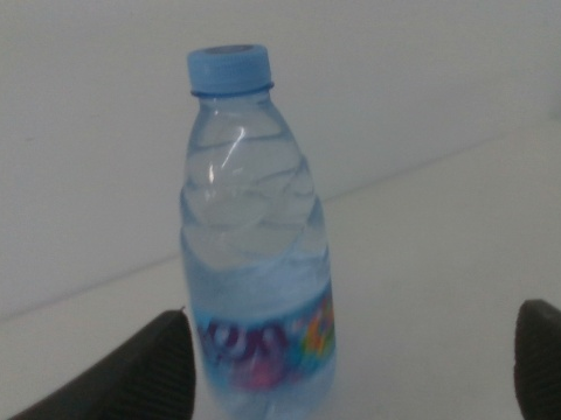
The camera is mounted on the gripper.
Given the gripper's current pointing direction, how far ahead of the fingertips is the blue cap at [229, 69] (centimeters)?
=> 10.3 cm.
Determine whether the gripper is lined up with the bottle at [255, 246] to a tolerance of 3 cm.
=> no
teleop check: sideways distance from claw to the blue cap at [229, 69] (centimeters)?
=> That's 4.3 cm left.
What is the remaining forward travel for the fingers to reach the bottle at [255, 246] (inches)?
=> Approximately 4.0 in.
